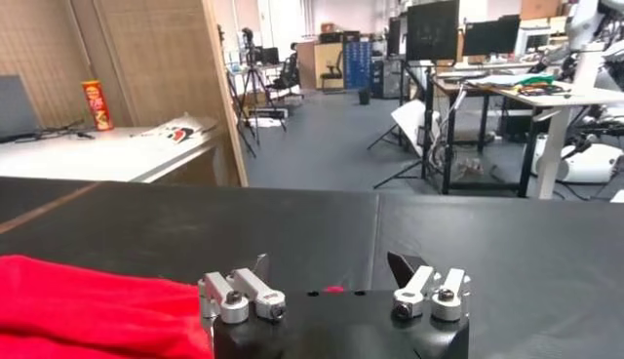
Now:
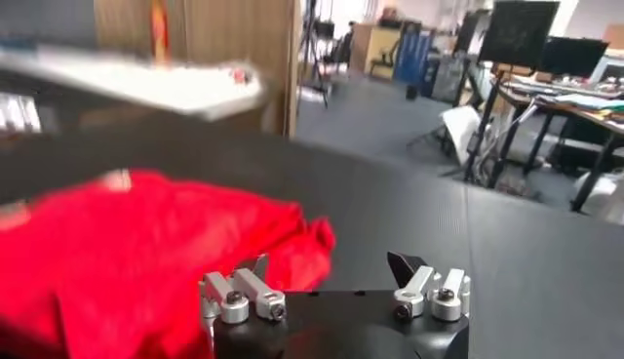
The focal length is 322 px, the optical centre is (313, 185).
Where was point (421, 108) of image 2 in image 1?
[376, 110]
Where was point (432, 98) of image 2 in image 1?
[384, 98]
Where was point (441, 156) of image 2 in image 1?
[400, 152]
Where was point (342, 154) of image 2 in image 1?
[270, 190]
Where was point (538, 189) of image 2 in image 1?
[493, 163]
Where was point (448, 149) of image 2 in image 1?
[405, 144]
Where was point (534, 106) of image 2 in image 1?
[464, 92]
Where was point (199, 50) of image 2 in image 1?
[142, 113]
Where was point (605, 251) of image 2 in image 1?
[484, 226]
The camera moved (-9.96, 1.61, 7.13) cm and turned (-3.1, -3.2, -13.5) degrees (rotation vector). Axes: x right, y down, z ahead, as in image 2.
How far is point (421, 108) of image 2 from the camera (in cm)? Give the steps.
In image 1: (376, 110)
Lens distortion: small
With the camera's turn undone = (376, 110) rotated by (3.1, 3.2, 13.5) degrees = (414, 110)
Disparity in x = 414 − 421 = -7 px, too small to triangulate
Depth by eye ≈ 490.7 cm
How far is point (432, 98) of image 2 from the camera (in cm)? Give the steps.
In image 1: (384, 98)
Lens distortion: small
With the camera's turn undone = (384, 98) rotated by (3.1, 3.2, 13.5) degrees = (425, 99)
Disparity in x = 425 − 432 = -7 px, too small to triangulate
Depth by eye ≈ 586.6 cm
